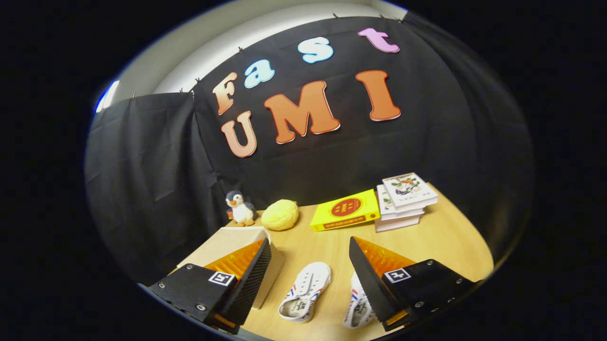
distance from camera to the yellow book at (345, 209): 554 mm
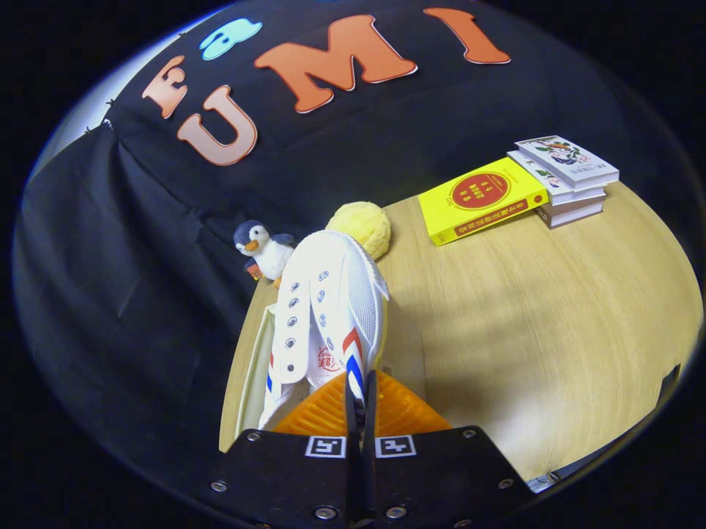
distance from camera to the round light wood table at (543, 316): 265 mm
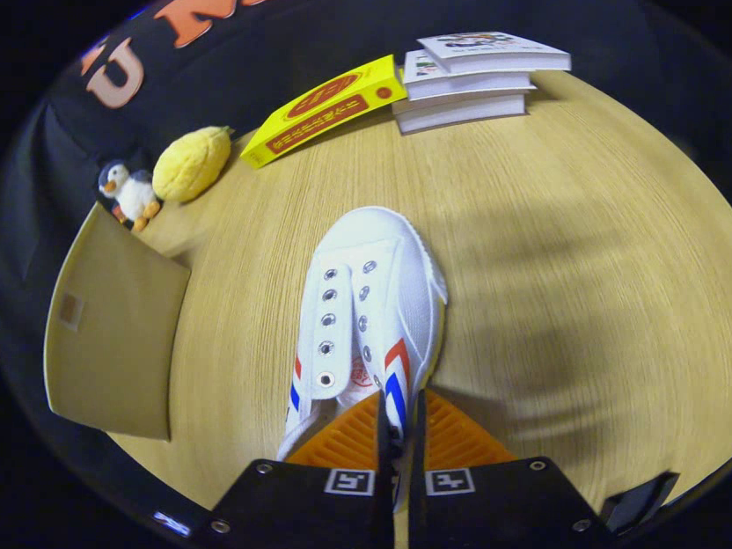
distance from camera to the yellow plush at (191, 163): 395 mm
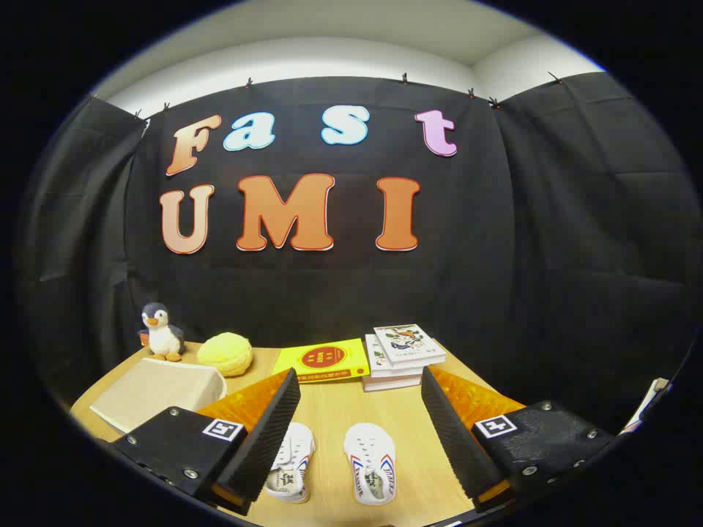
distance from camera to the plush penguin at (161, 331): 557 mm
